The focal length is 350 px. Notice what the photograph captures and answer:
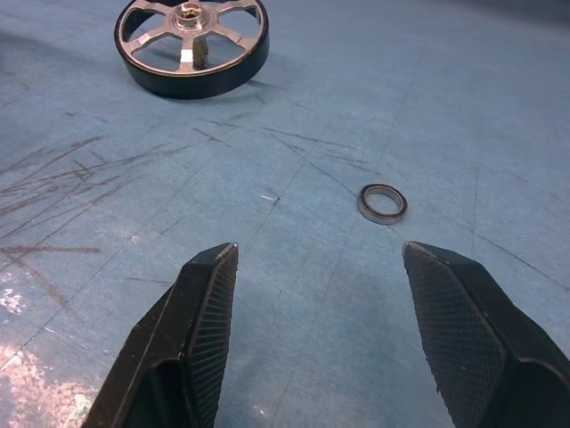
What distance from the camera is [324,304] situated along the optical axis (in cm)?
11.7

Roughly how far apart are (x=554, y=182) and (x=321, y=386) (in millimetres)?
162

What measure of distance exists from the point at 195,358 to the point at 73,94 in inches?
6.86

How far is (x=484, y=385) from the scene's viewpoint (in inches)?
2.51

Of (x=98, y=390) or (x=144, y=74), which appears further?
(x=144, y=74)

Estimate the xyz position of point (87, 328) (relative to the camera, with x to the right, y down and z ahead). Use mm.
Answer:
(-57, 34, 104)

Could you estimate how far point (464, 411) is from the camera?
0.229 feet

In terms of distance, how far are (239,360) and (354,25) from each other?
0.292m

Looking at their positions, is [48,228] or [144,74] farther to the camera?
[144,74]

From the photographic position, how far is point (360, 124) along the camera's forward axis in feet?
0.627

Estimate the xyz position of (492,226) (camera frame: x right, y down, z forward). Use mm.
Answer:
(92, 5, 150)

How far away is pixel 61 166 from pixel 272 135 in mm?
95

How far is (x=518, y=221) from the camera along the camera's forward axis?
0.154m

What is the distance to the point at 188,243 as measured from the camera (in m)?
0.128

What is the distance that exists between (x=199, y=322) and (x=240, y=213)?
0.076 meters

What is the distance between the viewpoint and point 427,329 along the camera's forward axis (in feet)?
0.300

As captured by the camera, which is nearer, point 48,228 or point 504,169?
point 48,228

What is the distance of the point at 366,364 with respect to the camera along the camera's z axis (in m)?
0.105

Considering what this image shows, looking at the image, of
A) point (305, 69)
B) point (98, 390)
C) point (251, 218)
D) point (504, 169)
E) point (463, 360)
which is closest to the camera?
point (463, 360)

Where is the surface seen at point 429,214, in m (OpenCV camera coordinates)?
(0.065, 0.000, 0.151)

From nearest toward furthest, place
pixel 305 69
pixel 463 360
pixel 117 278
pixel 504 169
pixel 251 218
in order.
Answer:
pixel 463 360 < pixel 117 278 < pixel 251 218 < pixel 504 169 < pixel 305 69

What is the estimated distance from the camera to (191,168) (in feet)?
0.507
